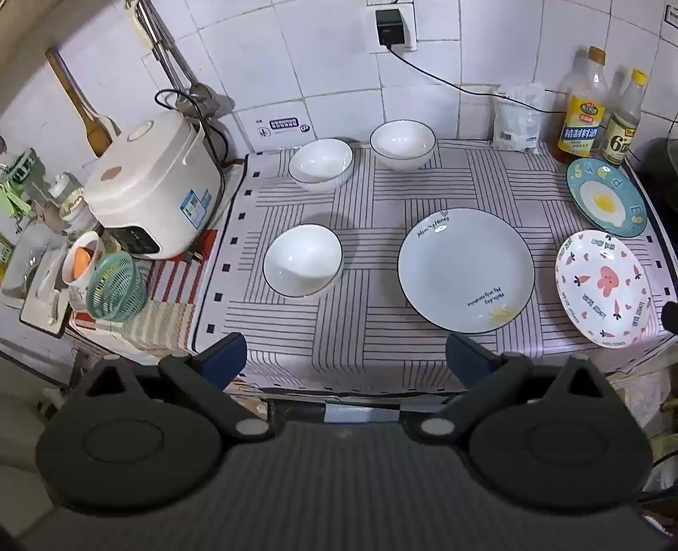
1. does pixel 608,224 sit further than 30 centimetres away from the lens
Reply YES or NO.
YES.
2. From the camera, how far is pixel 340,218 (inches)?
Around 22.0 inches.
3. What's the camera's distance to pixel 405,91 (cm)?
Around 52.9 centimetres.
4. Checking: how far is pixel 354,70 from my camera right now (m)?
Around 0.501 metres.
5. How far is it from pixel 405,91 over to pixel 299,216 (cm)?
Around 31.0 centimetres.
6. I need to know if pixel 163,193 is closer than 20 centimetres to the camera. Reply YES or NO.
NO.
